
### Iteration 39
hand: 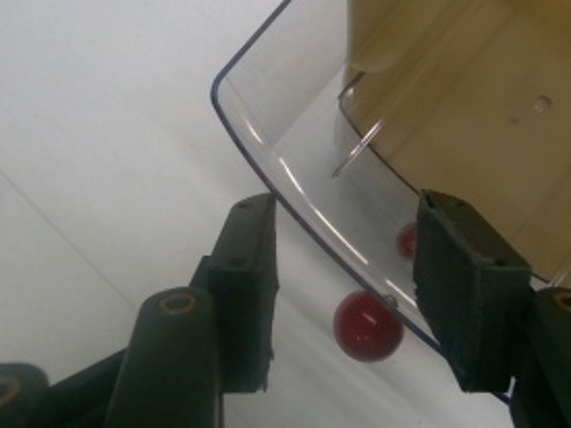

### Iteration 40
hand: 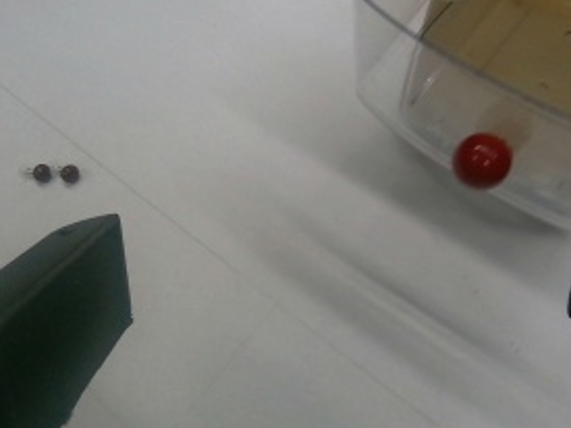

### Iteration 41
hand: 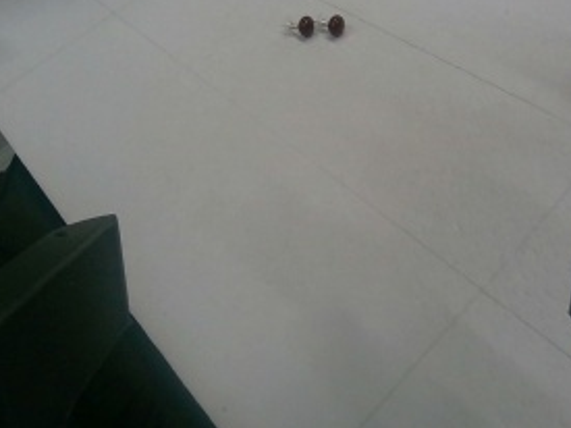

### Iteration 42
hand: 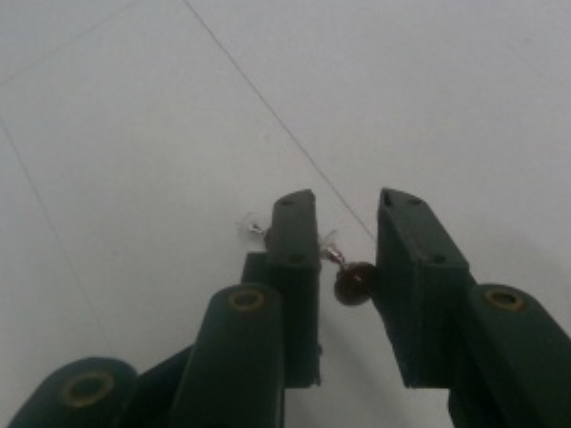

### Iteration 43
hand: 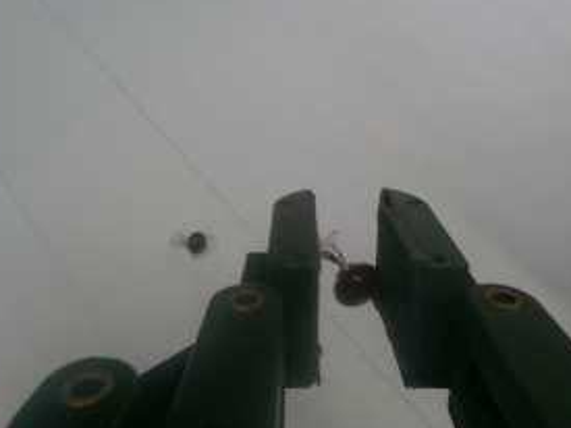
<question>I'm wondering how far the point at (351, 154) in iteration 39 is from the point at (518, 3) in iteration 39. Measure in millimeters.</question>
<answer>130 mm.</answer>
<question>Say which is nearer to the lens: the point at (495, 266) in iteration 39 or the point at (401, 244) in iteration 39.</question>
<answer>The point at (495, 266) in iteration 39.</answer>
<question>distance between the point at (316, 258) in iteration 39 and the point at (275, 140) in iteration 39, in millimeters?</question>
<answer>73 mm.</answer>
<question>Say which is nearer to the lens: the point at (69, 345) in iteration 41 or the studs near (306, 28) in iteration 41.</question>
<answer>The point at (69, 345) in iteration 41.</answer>
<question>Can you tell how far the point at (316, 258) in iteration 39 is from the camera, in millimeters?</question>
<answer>246 mm.</answer>
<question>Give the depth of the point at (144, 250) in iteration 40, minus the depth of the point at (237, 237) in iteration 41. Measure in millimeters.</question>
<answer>53 mm.</answer>
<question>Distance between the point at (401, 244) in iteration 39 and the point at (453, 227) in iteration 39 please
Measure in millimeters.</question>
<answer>162 mm.</answer>
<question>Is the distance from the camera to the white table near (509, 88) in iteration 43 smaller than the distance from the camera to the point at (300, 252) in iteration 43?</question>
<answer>Nope.</answer>
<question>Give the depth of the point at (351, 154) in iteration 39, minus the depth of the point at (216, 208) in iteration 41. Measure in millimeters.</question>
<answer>35 mm.</answer>
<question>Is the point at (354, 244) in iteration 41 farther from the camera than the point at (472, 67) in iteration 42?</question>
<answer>Yep.</answer>
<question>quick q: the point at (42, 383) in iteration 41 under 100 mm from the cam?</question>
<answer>Yep.</answer>
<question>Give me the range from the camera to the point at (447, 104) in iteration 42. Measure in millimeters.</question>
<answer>161 mm.</answer>
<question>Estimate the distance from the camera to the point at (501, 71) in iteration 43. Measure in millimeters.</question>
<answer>262 mm.</answer>
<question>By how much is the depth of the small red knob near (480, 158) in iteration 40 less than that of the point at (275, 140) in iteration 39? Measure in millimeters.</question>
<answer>133 mm.</answer>
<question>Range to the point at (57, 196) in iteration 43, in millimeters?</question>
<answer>274 mm.</answer>
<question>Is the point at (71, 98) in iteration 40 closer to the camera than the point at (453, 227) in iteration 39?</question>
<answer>Nope.</answer>
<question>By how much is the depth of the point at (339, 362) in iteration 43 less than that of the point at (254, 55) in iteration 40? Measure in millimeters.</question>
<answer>116 mm.</answer>
